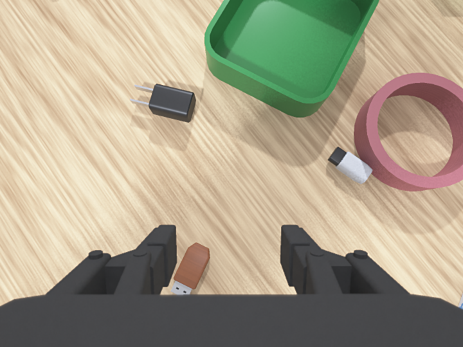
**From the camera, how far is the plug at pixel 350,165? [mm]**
242

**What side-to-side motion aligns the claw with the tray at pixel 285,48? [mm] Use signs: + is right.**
+51

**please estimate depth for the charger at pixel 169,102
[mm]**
241

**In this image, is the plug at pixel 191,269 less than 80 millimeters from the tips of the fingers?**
no

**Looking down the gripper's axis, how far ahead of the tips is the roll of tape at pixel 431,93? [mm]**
129

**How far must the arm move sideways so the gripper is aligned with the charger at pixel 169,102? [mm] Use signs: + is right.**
-47

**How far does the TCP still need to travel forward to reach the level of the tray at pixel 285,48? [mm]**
152

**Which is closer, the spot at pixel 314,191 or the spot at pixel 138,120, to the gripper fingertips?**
spot at pixel 314,191

